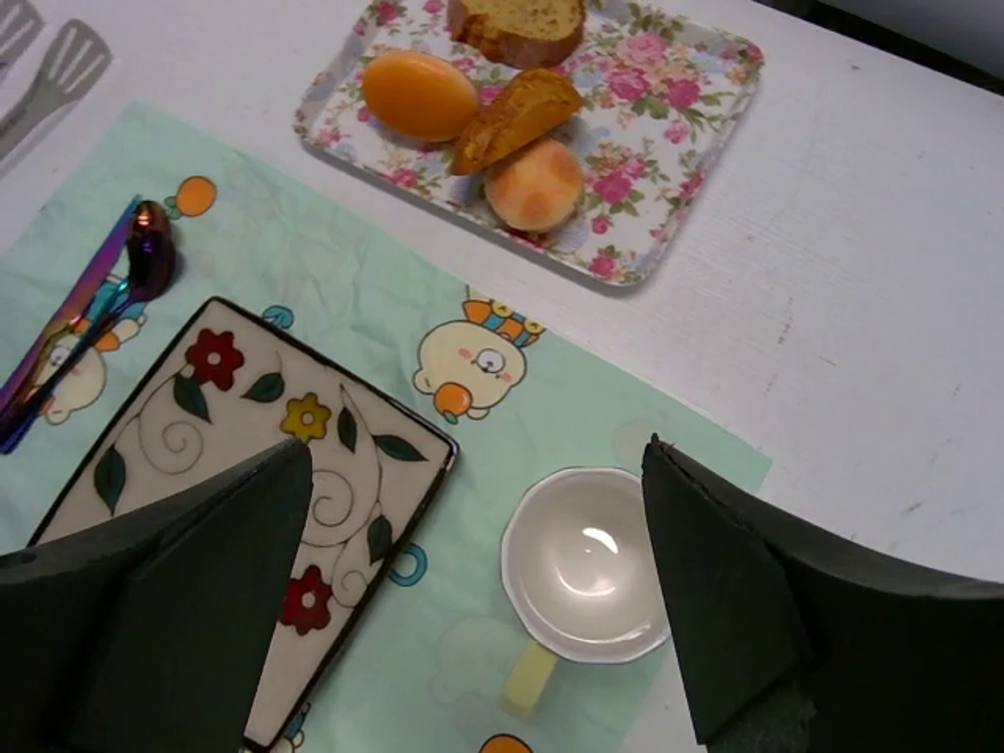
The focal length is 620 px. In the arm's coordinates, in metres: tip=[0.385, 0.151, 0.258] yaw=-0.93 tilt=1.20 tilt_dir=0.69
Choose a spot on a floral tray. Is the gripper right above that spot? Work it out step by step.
Floral tray: at (667, 82)
Spot straight below the gripper: (518, 511)
Offset right in the picture ≈ 0.101 m
Offset up in the picture ≈ 0.318 m
Picture right, in the arm's axes = (cos(yaw), sin(yaw)) = (cos(-0.93), sin(-0.93)) = (0.598, -0.802)
Picture up, in the arm's axes = (-sin(yaw), cos(yaw)) = (0.802, 0.598)
Move = offset right · picture right + offset up · picture up = 0.101 · (0.598, -0.802) + 0.318 · (0.802, 0.598) = (0.315, 0.109) m
Target = tip + move = (0.385, 0.151) + (0.315, 0.109) = (0.700, 0.260) m
Length of the move = √(0.315² + 0.109²) = 0.333 m
Lined up (within 0.02 m)? 0.333 ≥ 0.02, so no
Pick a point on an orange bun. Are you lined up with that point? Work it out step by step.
Orange bun: at (419, 94)
Spot straight below the gripper: (518, 511)
Offset right in the picture ≈ -0.073 m
Offset up in the picture ≈ 0.287 m
Picture right, in the arm's axes = (cos(yaw), sin(yaw)) = (cos(-0.93), sin(-0.93)) = (0.598, -0.802)
Picture up, in the arm's axes = (-sin(yaw), cos(yaw)) = (0.802, 0.598)
Move = offset right · picture right + offset up · picture up = -0.073 · (0.598, -0.802) + 0.287 · (0.802, 0.598) = (0.187, 0.230) m
Target = tip + move = (0.385, 0.151) + (0.187, 0.230) = (0.572, 0.381) m
Length of the move = √(0.187² + 0.230²) = 0.296 m
Lined up (within 0.02 m)? 0.296 ≥ 0.02, so no
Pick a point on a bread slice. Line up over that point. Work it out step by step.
Bread slice: at (538, 101)
Spot straight below the gripper: (518, 511)
Offset right in the picture ≈ 0.009 m
Offset up in the picture ≈ 0.264 m
Picture right, in the arm's axes = (cos(yaw), sin(yaw)) = (cos(-0.93), sin(-0.93)) = (0.598, -0.802)
Picture up, in the arm's axes = (-sin(yaw), cos(yaw)) = (0.802, 0.598)
Move = offset right · picture right + offset up · picture up = 0.009 · (0.598, -0.802) + 0.264 · (0.802, 0.598) = (0.217, 0.151) m
Target = tip + move = (0.385, 0.151) + (0.217, 0.151) = (0.602, 0.302) m
Length of the move = √(0.217² + 0.151²) = 0.264 m
Already lined up (within 0.02 m)? 0.264 ≥ 0.02, so no
